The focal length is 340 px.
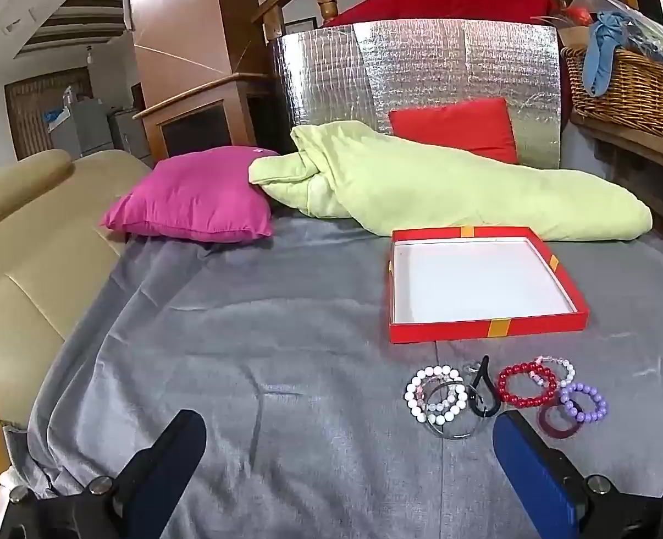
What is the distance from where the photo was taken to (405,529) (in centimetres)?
21.6

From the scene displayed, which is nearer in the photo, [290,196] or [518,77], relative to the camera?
[290,196]

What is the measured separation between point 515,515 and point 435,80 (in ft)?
3.913

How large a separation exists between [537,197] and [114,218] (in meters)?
0.878

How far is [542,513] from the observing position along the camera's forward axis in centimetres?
5.7

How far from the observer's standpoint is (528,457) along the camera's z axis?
73 millimetres

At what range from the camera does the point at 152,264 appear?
2.169 ft

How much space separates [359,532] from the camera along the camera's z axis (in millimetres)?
222

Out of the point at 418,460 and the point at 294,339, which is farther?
the point at 294,339

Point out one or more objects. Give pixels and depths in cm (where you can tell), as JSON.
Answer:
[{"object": "dark maroon band", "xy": [561, 423]}, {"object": "red pillow", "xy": [458, 126], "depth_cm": 99.4}, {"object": "green blanket", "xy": [430, 186], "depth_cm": 60.6}, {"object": "open red box", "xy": [485, 328], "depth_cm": 36.6}, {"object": "pink pillow", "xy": [193, 203], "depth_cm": 67.9}]

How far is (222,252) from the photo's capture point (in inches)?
29.84

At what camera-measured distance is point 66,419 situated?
37.4 cm

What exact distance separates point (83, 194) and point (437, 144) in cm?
108.2

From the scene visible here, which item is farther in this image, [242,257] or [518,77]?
[518,77]

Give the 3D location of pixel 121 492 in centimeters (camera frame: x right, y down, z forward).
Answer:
(-5.2, 5.1, 5.6)

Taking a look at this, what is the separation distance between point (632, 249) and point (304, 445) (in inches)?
27.99

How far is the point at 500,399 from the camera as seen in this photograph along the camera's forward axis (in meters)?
0.292

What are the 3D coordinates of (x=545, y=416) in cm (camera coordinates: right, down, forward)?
(21.1, 13.8, 26.0)
